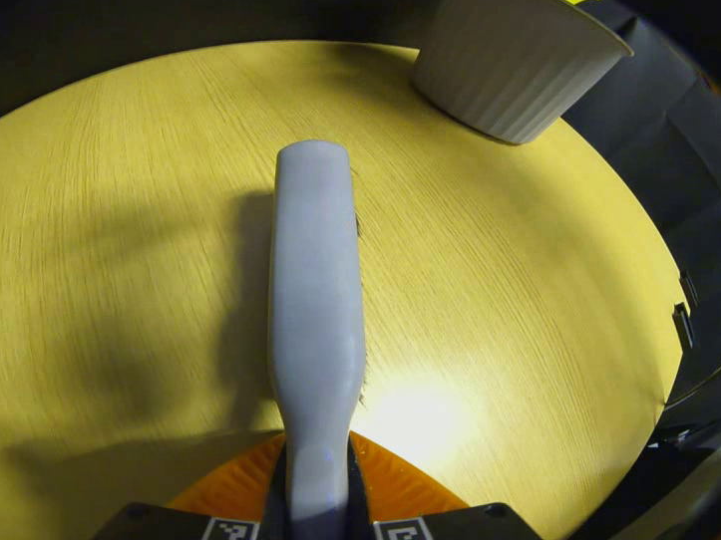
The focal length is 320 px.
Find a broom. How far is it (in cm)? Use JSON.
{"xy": [314, 283], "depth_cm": 11.5}
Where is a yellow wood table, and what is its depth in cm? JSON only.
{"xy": [79, 263], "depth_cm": 15.5}
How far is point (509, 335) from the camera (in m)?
0.193
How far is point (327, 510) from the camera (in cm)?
8.6
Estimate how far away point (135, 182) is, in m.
0.182
